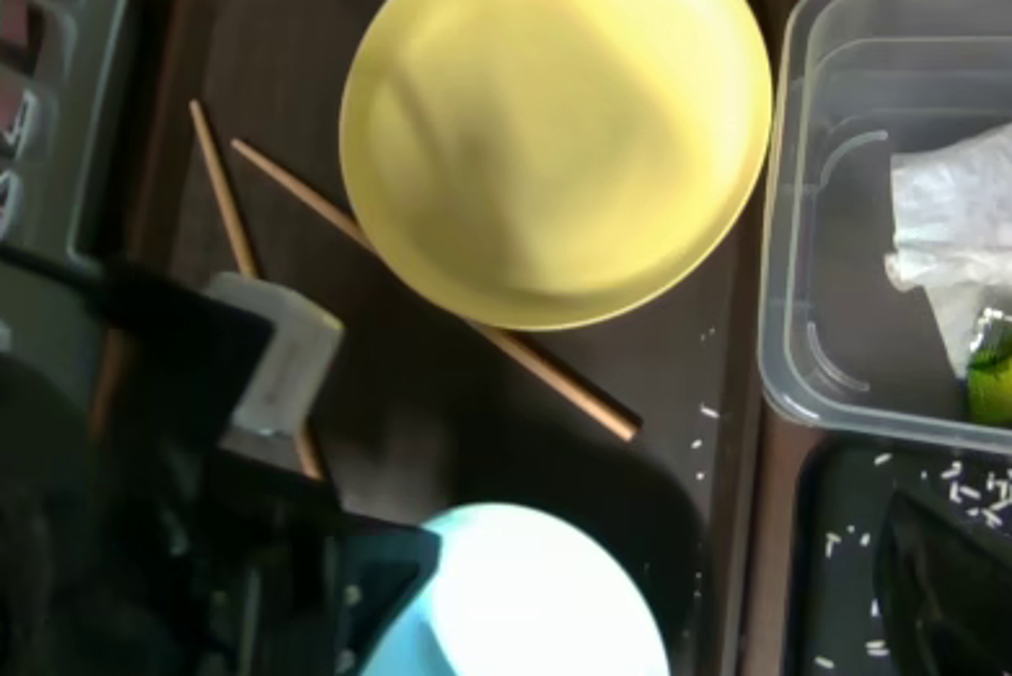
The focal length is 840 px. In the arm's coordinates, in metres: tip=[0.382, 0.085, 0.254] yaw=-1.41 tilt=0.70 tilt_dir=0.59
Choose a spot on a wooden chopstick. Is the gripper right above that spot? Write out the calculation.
Wooden chopstick: at (506, 343)
Where the gripper would land: (668, 461)
Gap right in the image ≈ -0.065 m
Gap up in the image ≈ 0.048 m
Image right, in the arm's axes = (cos(yaw), sin(yaw)) = (cos(-1.41), sin(-1.41)) = (0.160, -0.987)
Image up, in the arm's axes = (-sin(yaw), cos(yaw)) = (0.987, 0.160)
Move = gap right × image right + gap up × image up = -0.065 × (0.160, -0.987) + 0.048 × (0.987, 0.160) = (0.037, 0.072) m
Target = tip + move = (0.382, 0.085) + (0.037, 0.072) = (0.419, 0.157) m
Length of the move = √(0.037² + 0.072²) = 0.081 m
Lined up (within 0.02 m)? 0.081 ≥ 0.02, so no
